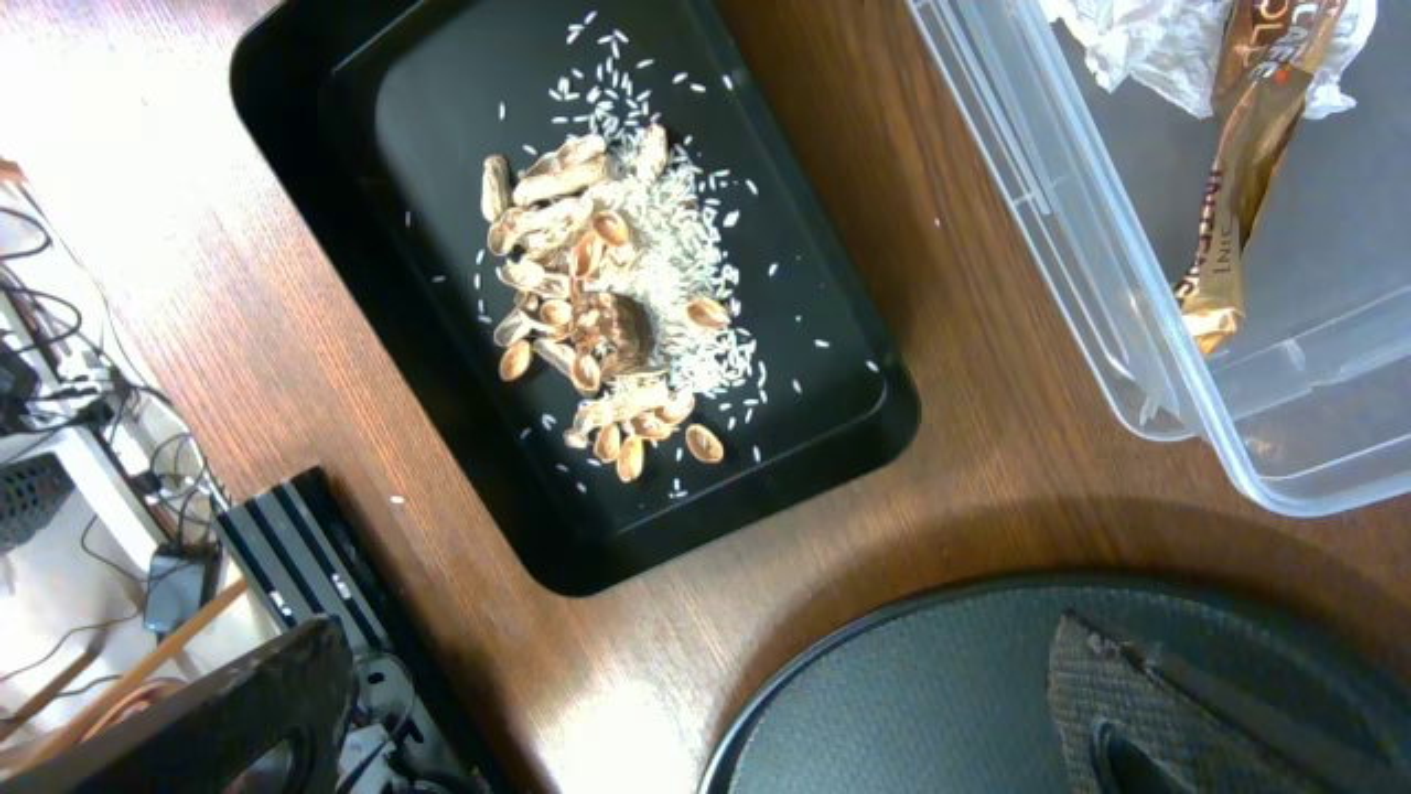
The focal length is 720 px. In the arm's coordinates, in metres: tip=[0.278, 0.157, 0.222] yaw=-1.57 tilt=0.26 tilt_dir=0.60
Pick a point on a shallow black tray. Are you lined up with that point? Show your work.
Shallow black tray: pixel (375, 84)
Going straight down, the gripper lands at: (784, 351)
Gap right in the image ≈ -0.183 m
Gap up in the image ≈ 0.114 m
Image right, in the arm's axes = (cos(yaw), sin(yaw)) = (cos(-1.57), sin(-1.57)) = (0.001, -1.000)
Image up, in the arm's axes = (-sin(yaw), cos(yaw)) = (1.000, 0.001)
Move = gap right × image right + gap up × image up = -0.183 × (0.001, -1.000) + 0.114 × (1.000, 0.001) = (0.114, 0.183) m
Goal = tip + move = (0.278, 0.157) + (0.114, 0.183) = (0.392, 0.340) m
Length of the move = √(0.114² + 0.183²) = 0.216 m
Lined up (within 0.02 m)? 0.216 ≥ 0.02, so no
